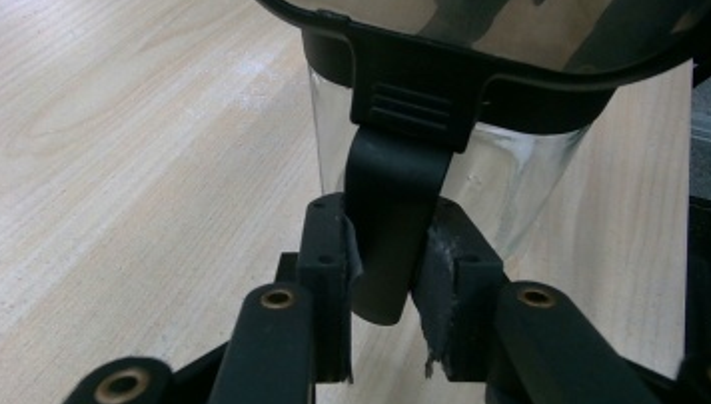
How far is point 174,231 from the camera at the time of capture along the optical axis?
160mm

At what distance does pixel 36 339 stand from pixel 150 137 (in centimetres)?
9.1

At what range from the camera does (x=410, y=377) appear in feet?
0.430

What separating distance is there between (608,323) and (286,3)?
13.7 centimetres

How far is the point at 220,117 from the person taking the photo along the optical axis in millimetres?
196

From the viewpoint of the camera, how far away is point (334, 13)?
0.064 metres

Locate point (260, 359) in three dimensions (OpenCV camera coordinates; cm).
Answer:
(-1.3, 2.1, 5.7)

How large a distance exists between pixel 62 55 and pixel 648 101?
0.971 ft

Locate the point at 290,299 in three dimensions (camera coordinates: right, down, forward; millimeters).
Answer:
(-10, 15, 68)

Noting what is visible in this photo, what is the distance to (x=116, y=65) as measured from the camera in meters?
0.220

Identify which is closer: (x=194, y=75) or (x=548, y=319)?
(x=548, y=319)

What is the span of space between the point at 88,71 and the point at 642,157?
0.264 meters

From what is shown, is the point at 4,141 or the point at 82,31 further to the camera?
the point at 82,31

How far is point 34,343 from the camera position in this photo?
0.442 ft

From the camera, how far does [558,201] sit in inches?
6.69

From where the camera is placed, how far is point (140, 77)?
0.702 ft

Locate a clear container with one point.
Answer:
[520,183]

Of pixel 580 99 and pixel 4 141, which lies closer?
pixel 580 99
